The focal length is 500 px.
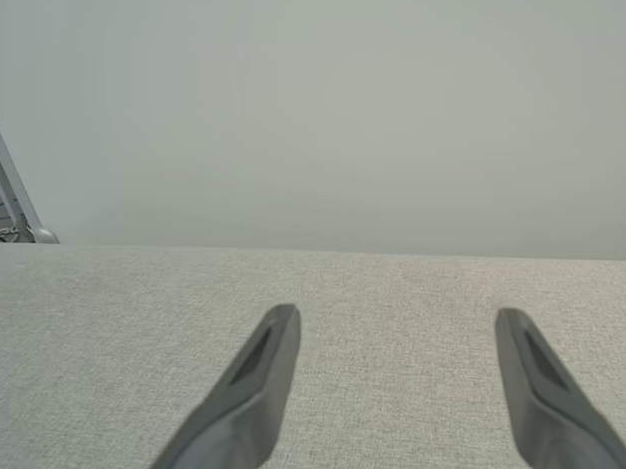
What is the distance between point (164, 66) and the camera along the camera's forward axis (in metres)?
0.695

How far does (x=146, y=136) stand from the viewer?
75.9cm

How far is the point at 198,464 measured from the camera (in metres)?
0.071

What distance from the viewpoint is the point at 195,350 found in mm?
354

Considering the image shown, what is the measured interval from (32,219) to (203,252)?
55.3 cm

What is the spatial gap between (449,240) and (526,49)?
256mm

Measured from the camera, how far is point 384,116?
62.0cm

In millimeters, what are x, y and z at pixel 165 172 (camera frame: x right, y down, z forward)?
(-218, -90, 778)

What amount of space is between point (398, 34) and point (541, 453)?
566mm

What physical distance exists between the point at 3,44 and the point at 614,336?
0.859 metres

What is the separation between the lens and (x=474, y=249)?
65.8cm

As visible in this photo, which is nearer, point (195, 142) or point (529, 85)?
point (529, 85)

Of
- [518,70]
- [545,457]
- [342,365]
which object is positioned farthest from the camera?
[518,70]

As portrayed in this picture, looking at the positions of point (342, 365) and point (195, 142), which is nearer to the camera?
point (342, 365)

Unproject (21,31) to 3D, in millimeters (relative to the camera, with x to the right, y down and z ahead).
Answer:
(-398, -278, 744)

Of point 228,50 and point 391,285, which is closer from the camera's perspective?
point 391,285

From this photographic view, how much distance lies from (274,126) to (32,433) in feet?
1.551

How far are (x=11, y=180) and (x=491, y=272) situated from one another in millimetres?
824

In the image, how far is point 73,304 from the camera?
43.2cm

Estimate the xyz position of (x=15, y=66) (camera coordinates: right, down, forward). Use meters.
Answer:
(-0.426, -0.241, 0.778)

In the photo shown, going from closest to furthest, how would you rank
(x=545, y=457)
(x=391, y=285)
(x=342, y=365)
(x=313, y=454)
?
(x=545, y=457) → (x=313, y=454) → (x=342, y=365) → (x=391, y=285)

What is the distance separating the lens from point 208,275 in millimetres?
460

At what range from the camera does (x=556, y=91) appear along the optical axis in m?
0.535
